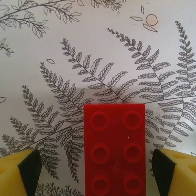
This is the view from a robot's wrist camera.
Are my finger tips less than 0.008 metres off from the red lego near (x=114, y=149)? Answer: No.
